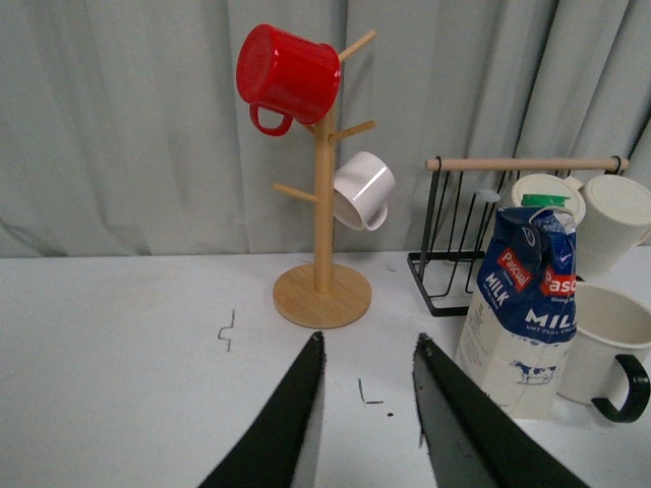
I want to know how far point (71, 364) is from point (565, 445). Report lengths in centimeters. Round it. -> 48 cm
I want to know how far point (555, 468) is from point (222, 21). Report lengths in centimeters. Round it. -> 48 cm
I want to know how far point (335, 291) is from point (405, 301). Report lengths in centimeters. Round it. -> 9 cm
